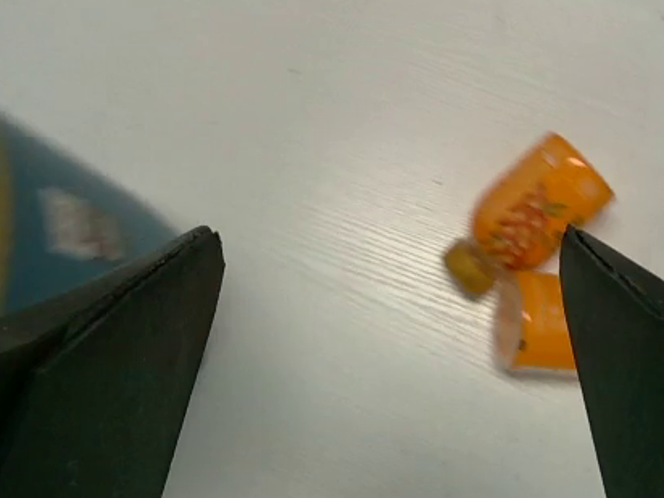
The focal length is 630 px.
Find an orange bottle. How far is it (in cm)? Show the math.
Pixel: (550, 190)
Endpoints: (457, 278), (585, 161)
Span in the image = √((585 - 457)² + (278 - 161)²) = 173 px
True span ≈ 11.6 cm
Depth = focal length × true span / span in the image = 630 × 11.6 / 173 = 42.2 cm
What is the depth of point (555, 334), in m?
0.376
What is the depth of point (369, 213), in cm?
48.1
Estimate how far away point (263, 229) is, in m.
0.485
